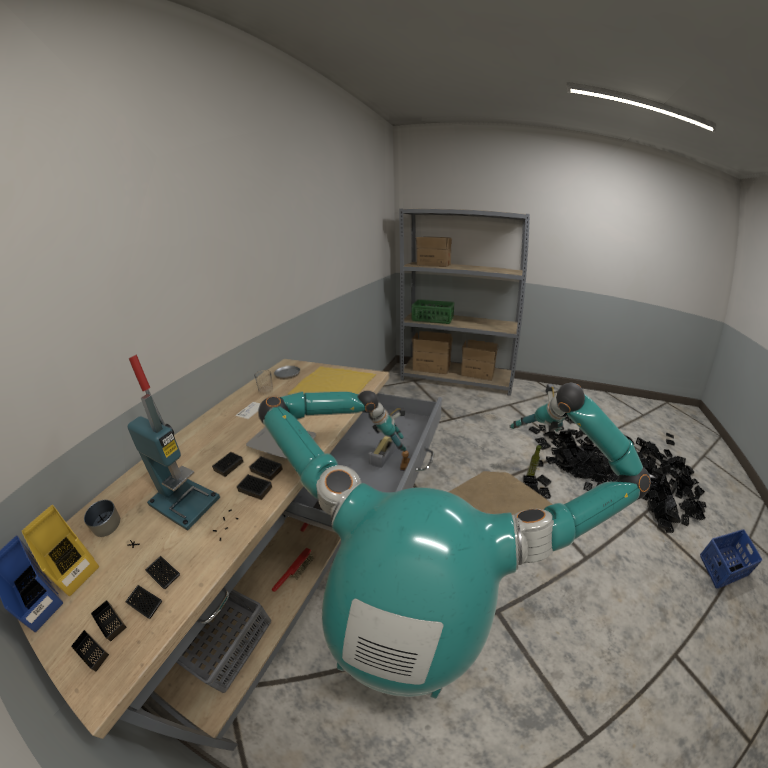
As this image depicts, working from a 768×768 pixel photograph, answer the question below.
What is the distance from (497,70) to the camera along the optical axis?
4.697 feet

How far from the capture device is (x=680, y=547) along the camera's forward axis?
4.555ft

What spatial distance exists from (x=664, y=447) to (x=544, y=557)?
111.85 inches

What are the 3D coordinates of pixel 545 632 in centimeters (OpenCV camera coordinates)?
(77.7, 119.6, 117.3)

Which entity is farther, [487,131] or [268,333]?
[487,131]

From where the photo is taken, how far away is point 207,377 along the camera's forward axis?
54.04 inches

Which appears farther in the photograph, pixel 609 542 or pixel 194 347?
pixel 609 542

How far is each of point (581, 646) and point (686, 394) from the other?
3463 mm

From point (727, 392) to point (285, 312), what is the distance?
4.366 metres

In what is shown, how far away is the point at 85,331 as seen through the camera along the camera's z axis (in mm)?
779

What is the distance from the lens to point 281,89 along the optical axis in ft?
4.315

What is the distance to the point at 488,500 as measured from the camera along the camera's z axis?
79.55 inches

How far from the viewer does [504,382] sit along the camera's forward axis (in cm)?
334.9

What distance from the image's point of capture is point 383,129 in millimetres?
2664

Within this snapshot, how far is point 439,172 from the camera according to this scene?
296.4cm

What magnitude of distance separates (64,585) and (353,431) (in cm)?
128.3

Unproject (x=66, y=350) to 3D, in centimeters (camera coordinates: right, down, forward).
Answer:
(-100.2, -10.6, 71.9)

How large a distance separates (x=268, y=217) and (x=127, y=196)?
33.05 inches

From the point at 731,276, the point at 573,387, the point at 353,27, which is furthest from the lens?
the point at 731,276

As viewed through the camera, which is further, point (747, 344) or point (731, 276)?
point (731, 276)

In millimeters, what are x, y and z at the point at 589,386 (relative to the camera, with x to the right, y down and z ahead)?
(2354, 29, 3352)

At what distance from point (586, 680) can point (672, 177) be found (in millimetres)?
4159

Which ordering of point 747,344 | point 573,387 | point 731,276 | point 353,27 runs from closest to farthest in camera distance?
point 573,387
point 353,27
point 747,344
point 731,276
